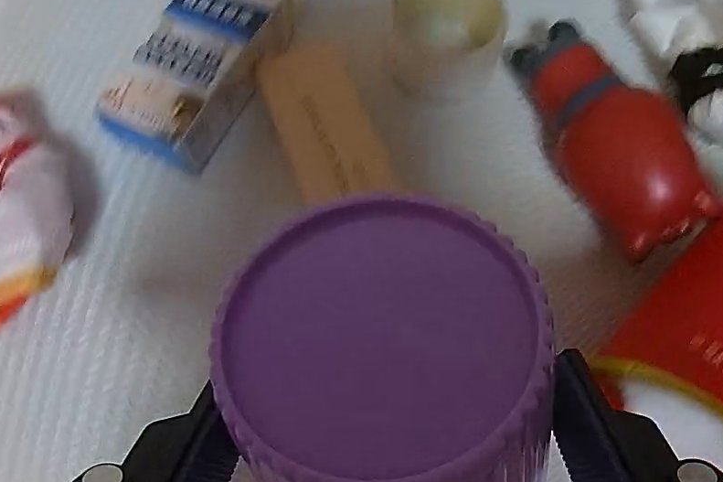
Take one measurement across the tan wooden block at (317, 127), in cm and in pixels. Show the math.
Physical size ~ 2.9 cm
Opposite edges: (279, 143), (365, 107)
Apparent size = sqrt((365 - 279)**2 + (143 - 107)**2) = 93 px
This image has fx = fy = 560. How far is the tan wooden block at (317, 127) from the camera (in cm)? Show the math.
Distance = focal length * physical size / apparent size = 560 * 2.9 / 93 = 17.5 cm
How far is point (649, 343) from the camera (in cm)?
12.5
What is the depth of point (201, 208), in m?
0.176
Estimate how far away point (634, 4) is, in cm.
21.1
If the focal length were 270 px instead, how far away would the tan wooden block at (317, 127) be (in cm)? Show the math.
Distance = focal length * physical size / apparent size = 270 * 2.9 / 93 = 8.4 cm
